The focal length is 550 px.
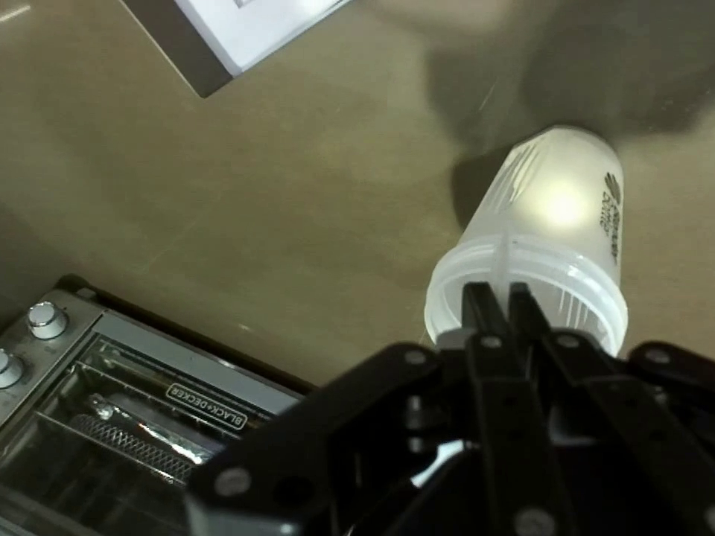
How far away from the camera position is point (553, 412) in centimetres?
12.4

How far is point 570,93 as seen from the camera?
0.29 m

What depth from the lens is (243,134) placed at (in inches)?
16.84

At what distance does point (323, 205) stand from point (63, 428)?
15.68 inches

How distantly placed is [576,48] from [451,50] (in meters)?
0.07

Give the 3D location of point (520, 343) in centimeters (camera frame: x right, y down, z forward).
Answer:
(4.4, 2.0, 14.3)

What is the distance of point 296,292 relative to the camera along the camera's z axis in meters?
0.55

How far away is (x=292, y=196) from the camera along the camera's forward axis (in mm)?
452

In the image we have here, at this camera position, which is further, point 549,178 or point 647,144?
point 647,144

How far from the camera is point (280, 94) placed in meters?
0.39

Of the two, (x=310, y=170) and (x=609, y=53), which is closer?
(x=609, y=53)

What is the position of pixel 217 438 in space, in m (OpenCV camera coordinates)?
(-0.149, 0.184, 0.602)

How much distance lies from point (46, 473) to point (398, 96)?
53.4 cm

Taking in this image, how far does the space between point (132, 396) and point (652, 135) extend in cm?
57.6

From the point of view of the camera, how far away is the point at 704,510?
0.07 meters

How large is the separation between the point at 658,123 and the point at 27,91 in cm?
50.3

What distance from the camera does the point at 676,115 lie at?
27.6 cm

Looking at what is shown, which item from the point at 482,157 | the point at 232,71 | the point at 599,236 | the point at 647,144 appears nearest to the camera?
the point at 599,236

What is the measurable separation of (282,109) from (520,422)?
0.34 m

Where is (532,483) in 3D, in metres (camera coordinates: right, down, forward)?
(0.024, 0.030, 0.073)

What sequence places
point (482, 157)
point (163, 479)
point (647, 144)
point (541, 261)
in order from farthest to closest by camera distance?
1. point (163, 479)
2. point (482, 157)
3. point (647, 144)
4. point (541, 261)

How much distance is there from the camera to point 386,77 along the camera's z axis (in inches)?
13.36

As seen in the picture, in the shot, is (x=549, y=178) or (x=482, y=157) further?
(x=482, y=157)
